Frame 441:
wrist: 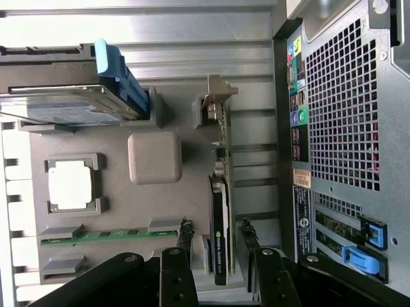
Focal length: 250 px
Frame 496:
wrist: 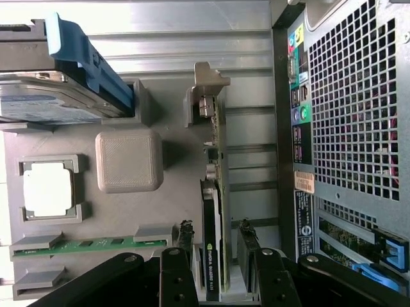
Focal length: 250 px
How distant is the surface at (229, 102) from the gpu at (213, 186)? 11.1 centimeters.
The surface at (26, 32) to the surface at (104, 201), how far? 17.9 centimeters.
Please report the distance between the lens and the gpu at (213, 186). 18.6 centimeters.
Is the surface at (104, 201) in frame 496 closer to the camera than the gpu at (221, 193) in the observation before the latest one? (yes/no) No.
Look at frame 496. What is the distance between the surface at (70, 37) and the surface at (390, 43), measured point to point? 14.9 centimeters.
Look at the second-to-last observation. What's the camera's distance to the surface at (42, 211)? 26.8 centimeters.
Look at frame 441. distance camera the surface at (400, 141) 13.4 centimeters.
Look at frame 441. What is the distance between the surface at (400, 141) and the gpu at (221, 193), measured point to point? 12.2 centimeters.
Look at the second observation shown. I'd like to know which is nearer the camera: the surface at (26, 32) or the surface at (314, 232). The surface at (26, 32).
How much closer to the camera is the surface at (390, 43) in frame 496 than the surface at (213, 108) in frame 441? 8.7 centimeters.
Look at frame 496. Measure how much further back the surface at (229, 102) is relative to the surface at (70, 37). 16.5 centimeters.
